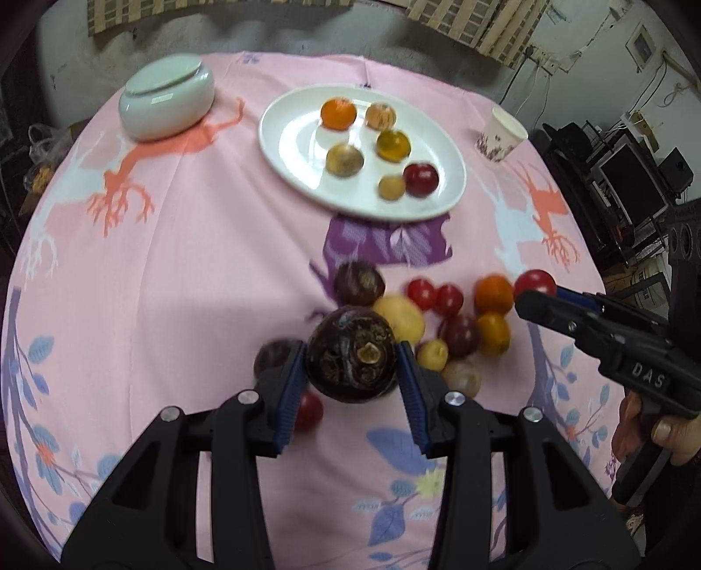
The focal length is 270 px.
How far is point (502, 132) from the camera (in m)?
0.322
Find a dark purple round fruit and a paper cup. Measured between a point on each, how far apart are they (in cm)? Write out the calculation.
Dark purple round fruit: at (351, 351), depth ≈ 10.6 cm
Paper cup: at (502, 134), depth ≈ 32.4 cm
Gap across the image ≈ 34.4 cm
Depth gap = 32.4 - 10.6 = 21.8 cm
Straight-line distance = sqrt(gap across the image^2 + depth gap^2) = sqrt(34.4^2 + 21.8^2) = 40.7 cm
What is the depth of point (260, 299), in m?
0.208
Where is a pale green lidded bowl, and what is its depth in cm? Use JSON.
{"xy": [169, 103], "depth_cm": 20.9}
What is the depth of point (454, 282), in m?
0.266
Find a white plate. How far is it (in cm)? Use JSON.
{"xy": [285, 132], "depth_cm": 28.3}
